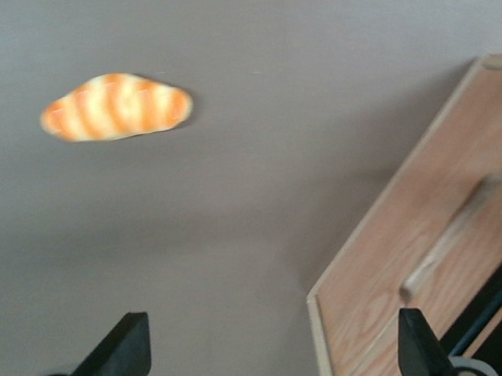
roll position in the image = (116, 107)
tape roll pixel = can't see any tape roll
